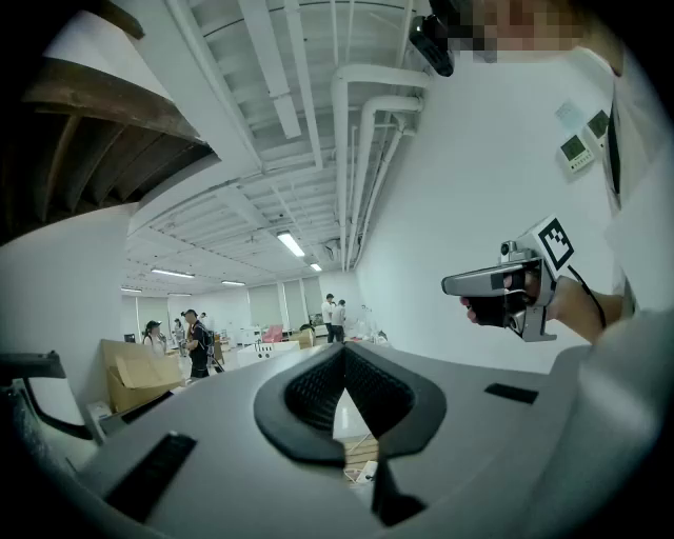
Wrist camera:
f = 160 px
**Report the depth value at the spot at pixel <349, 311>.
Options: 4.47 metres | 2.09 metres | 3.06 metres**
4.47 metres

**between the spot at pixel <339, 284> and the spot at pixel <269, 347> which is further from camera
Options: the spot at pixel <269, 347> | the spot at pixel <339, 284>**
the spot at pixel <339, 284>

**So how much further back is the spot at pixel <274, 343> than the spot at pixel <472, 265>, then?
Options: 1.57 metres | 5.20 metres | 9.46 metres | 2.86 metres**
2.86 metres

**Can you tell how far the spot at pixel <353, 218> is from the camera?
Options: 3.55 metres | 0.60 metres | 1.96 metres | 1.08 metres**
1.96 metres

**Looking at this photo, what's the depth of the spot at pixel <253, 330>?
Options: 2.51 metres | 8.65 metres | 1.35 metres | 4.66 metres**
4.66 metres

